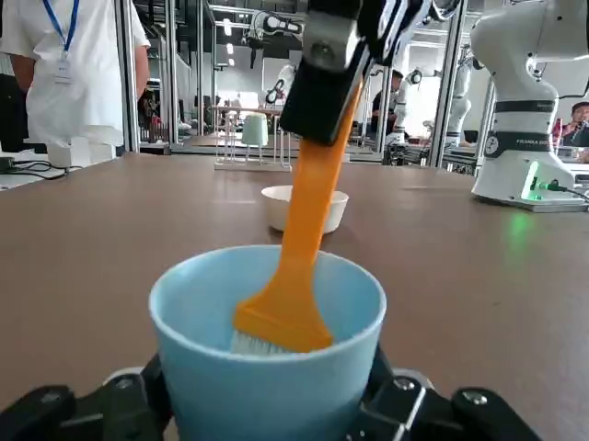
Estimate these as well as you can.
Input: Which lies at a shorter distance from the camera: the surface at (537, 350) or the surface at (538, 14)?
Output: surface at (537, 350)
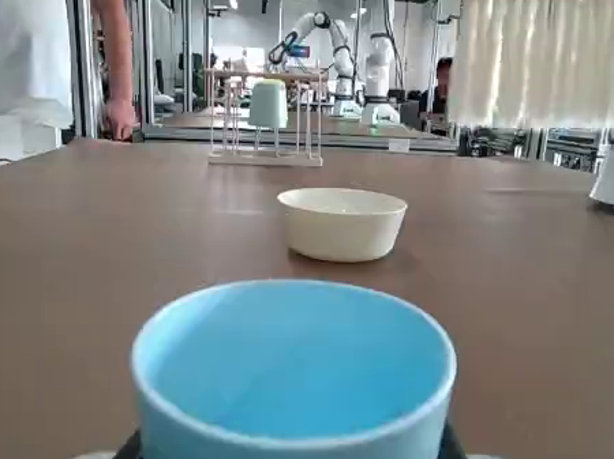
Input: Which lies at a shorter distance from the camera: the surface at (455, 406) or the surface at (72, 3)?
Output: surface at (455, 406)
